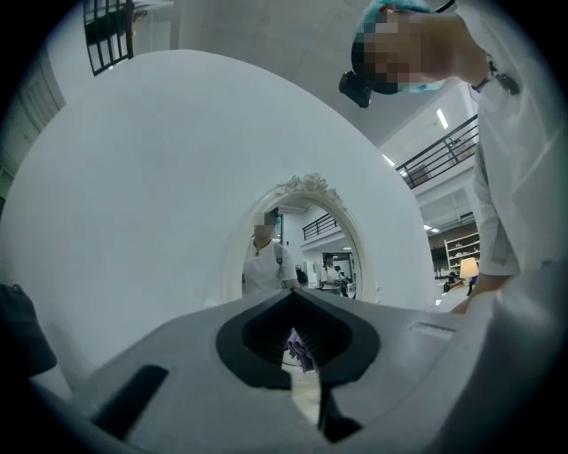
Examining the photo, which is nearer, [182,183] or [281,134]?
[182,183]

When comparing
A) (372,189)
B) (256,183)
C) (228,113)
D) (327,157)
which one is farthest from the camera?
(372,189)

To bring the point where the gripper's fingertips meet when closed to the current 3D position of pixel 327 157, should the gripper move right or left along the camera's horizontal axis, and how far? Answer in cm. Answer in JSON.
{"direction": "right", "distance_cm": 19.5}

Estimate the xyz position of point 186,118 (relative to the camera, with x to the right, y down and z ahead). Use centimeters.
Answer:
(-39.6, -43.1, 37.2)

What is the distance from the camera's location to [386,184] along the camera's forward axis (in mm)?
893

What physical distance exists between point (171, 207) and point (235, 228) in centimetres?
17.8

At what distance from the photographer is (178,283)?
0.243 meters

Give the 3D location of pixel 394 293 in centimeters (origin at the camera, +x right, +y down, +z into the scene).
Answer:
(54.8, 34.5, 53.0)

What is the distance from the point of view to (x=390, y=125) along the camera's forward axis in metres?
2.693

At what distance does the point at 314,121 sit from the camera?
0.736 meters

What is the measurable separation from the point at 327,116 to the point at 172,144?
1093 millimetres

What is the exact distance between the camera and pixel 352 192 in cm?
60.3

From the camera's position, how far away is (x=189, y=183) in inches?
12.44

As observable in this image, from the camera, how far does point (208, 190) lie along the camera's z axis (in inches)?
13.09

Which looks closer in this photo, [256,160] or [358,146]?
[256,160]

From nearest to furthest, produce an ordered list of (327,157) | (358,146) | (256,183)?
1. (256,183)
2. (327,157)
3. (358,146)

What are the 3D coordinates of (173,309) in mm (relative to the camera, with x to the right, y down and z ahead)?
(-254, 189, 219)

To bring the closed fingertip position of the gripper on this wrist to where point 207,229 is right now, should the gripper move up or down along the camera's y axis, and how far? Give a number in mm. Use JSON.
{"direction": "up", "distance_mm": 46}

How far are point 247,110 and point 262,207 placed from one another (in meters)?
0.540

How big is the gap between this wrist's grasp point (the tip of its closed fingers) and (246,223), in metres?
0.266

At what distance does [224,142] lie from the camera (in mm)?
402

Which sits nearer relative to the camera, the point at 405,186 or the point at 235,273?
the point at 235,273

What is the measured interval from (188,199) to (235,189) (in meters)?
0.132

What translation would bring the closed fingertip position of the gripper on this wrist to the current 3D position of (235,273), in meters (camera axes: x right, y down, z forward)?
(-0.131, 0.061, 0.193)

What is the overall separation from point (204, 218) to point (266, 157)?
302mm

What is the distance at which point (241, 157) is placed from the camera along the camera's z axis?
1.342 feet

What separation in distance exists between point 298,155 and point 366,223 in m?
0.431
